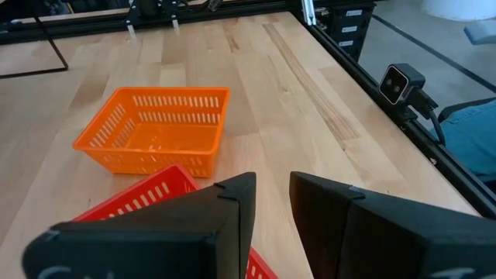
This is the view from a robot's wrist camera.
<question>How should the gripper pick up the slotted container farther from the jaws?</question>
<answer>Pinch it by its rim</answer>
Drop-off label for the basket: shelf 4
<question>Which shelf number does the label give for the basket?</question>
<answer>The label says the basket goes on shelf 4.</answer>
<question>Sideways move to line up with the orange basket at (155, 127), please. Answer in centimeters. Roughly is fine.</question>
<answer>It's 15 centimetres left.</answer>
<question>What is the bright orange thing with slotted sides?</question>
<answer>A plastic basket</answer>
<question>What is the projected distance from the fingertips to the orange basket at (155, 127) along the approach direction, in centimeters? Roughly is fine.</question>
<answer>That'd be 25 centimetres.</answer>
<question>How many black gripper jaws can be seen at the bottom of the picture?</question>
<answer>Two</answer>
